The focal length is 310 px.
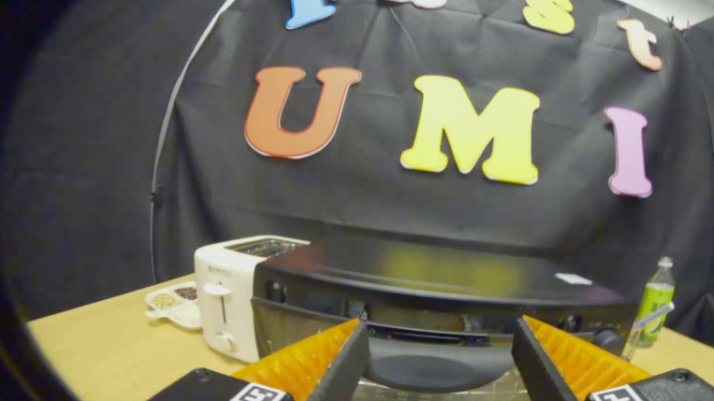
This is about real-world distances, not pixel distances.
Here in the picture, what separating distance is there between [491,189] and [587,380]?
715 millimetres

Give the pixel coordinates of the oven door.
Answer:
(420, 367)

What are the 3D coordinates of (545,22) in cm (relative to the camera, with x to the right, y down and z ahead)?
(61.8, -78.7, 79.6)

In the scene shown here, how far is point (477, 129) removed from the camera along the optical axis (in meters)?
0.760

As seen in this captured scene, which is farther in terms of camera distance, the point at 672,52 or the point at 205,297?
the point at 672,52

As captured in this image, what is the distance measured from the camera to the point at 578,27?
0.764 meters

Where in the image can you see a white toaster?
[233, 297]

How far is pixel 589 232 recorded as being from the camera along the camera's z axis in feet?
2.122

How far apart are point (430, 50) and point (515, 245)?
717mm

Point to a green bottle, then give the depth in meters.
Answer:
(651, 301), 0.322 meters

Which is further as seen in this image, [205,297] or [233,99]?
[233,99]

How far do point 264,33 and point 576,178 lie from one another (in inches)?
46.06

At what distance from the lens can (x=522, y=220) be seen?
687 mm

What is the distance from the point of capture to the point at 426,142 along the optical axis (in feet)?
2.546

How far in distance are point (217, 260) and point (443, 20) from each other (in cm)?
102.8

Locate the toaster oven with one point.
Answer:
(439, 307)

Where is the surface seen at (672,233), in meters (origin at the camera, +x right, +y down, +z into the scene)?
(0.966, 0.108, 0.574)

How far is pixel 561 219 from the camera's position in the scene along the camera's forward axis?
2.179 feet

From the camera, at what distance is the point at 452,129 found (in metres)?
0.772

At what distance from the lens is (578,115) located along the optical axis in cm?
71.0

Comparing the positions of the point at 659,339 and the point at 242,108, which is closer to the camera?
the point at 659,339

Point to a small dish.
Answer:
[169,303]
